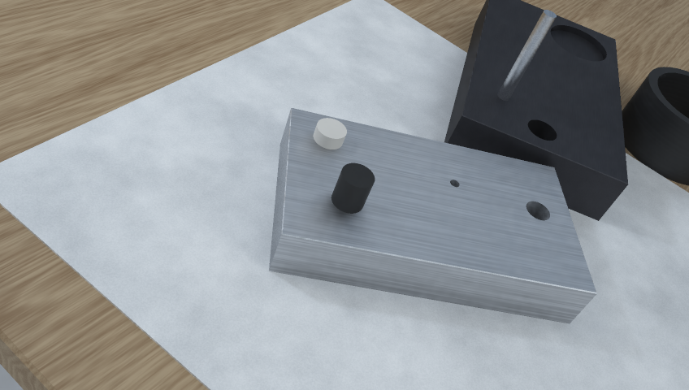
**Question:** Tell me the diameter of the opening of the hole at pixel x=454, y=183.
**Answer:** 0.006 meters

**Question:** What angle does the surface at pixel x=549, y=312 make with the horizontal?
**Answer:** 90 deg

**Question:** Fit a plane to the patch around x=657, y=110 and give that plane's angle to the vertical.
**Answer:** 0 deg

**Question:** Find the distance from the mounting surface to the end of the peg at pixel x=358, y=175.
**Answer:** 0.020 meters

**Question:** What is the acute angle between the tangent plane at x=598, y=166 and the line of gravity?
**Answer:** 89 deg

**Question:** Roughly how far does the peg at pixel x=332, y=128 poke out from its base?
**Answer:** 0.008 meters

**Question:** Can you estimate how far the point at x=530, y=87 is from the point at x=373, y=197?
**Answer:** 0.188 meters

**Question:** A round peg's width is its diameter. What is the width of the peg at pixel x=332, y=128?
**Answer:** 0.018 meters

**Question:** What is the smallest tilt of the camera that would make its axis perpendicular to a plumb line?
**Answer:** 42 deg

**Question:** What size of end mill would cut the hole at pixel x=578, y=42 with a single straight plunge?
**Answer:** 0.051 meters

